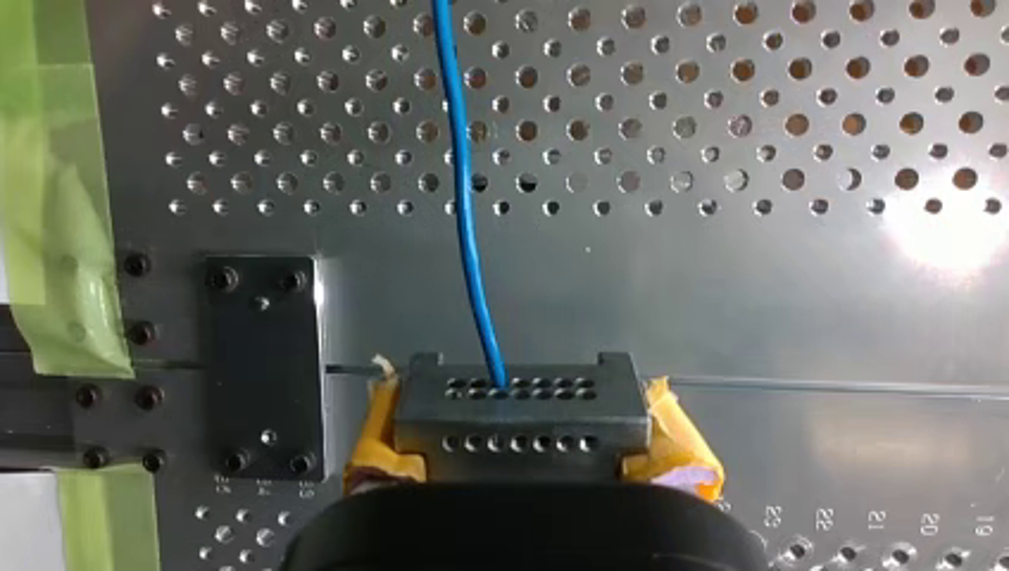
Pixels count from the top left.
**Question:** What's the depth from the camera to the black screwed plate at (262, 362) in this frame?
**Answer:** 30.9 centimeters.

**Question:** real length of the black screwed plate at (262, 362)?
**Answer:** 9.8 centimeters.

